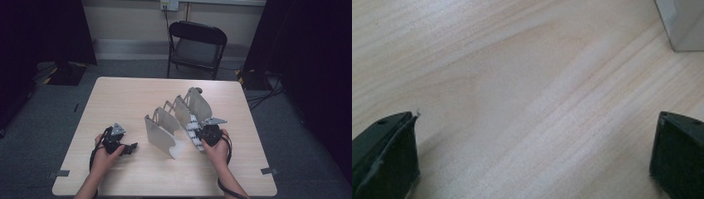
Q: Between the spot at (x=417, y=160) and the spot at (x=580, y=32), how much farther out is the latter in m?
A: Approx. 0.046m
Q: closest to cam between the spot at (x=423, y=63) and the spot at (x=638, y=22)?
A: The spot at (x=423, y=63)
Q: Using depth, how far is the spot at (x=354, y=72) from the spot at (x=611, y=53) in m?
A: Approx. 0.124m
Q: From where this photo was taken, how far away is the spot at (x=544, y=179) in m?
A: Approx. 0.113m
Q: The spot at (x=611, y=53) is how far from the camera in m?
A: Approx. 0.146m
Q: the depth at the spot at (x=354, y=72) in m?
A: Approx. 0.129m
